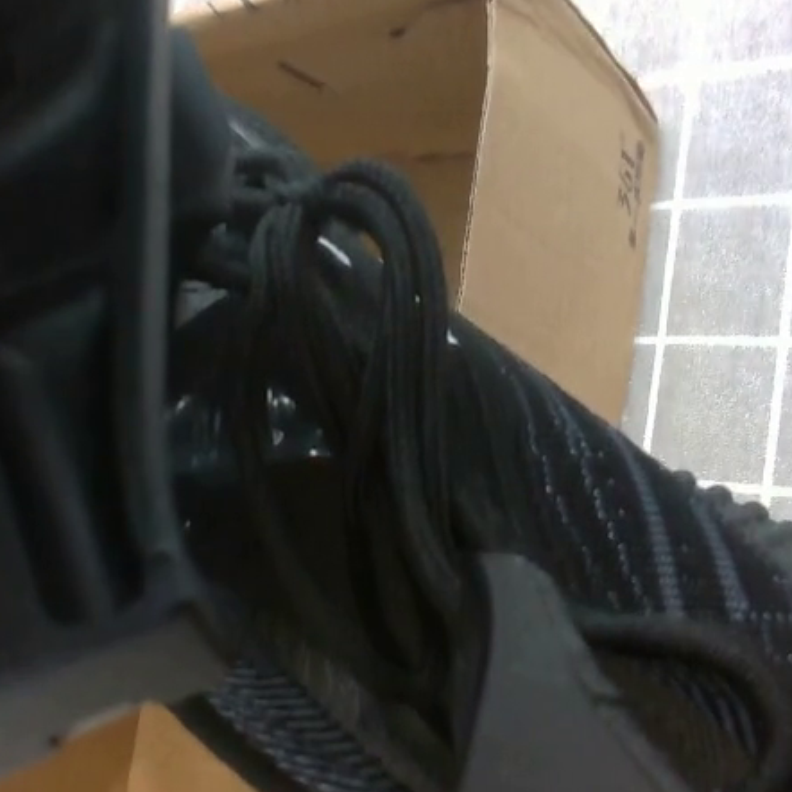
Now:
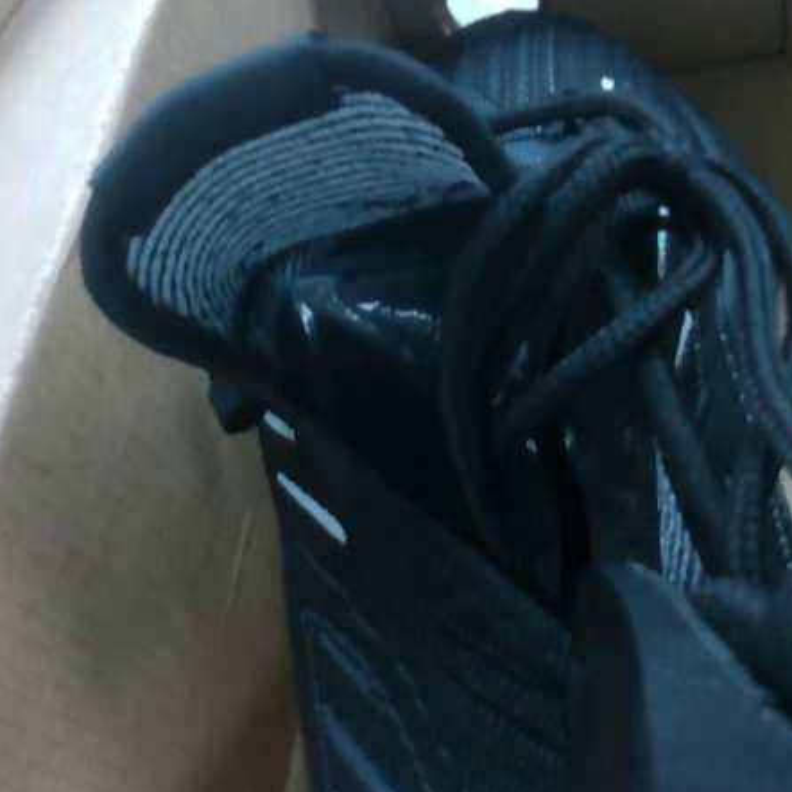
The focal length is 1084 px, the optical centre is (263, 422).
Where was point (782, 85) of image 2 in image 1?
[416, 167]
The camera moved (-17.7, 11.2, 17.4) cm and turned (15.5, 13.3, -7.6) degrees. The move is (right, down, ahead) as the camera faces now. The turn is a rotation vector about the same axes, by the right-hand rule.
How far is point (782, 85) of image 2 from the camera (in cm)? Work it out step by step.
Match in image 1: (416, 167)
Lens distortion: small
Without the rotation = (416, 167) rotated by (-15.5, -13.3, 7.6) degrees = (174, 471)
Shift in x = 174 − 782 = -608 px
Pixels from centre = 174 − 263 = -89 px
Depth = (focal length × move right − pixels from centre × move ahead) / shift = (1084 × (-17.7) − (-89) × 17.4) / (-608) = (-19186.8 − (-1548.6)) / (-608) = -17638.2 / (-608) = 29.0 cm
